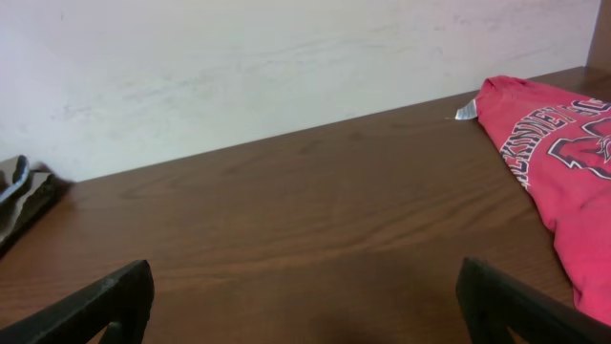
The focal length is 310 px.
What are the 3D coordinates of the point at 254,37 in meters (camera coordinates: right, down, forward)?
(-0.080, -0.221, 0.514)

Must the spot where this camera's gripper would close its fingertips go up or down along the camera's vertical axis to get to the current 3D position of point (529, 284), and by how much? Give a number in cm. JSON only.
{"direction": "down", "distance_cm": 5.8}

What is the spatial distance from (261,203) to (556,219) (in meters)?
0.331

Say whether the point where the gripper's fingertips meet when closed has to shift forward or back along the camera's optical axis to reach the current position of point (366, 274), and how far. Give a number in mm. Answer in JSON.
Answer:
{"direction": "forward", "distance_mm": 202}

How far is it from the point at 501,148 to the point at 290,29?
36.6 centimetres

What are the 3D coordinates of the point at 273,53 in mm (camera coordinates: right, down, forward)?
(-50, -200, 528)

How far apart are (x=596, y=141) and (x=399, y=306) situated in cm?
32.5

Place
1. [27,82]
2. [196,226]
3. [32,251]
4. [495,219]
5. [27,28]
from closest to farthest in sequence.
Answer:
1. [495,219]
2. [196,226]
3. [32,251]
4. [27,28]
5. [27,82]

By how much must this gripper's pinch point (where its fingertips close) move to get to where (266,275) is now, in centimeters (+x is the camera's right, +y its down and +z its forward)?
(-3.7, 7.5, 22.8)

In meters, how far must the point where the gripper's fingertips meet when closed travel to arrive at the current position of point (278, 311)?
0.212

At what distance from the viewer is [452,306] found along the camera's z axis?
0.251 meters

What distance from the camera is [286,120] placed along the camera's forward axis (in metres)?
0.594

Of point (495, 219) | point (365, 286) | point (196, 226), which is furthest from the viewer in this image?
point (196, 226)

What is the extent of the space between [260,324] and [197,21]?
460 mm

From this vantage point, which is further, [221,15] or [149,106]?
[149,106]

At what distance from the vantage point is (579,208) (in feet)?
0.971

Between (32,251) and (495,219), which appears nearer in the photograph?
(495,219)

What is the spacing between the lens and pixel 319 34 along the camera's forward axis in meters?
0.516

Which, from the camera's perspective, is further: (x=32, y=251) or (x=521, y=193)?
(x=32, y=251)

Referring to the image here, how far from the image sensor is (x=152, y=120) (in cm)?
58.5

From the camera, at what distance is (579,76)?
54.4 centimetres

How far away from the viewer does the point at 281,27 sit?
0.508 metres

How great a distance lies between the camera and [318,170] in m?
0.477

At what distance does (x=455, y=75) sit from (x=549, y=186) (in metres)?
0.302

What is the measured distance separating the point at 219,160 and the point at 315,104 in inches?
8.22

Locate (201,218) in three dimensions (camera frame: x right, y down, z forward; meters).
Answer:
(-0.142, 0.067, 0.435)

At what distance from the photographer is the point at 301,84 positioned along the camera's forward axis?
1.830 feet
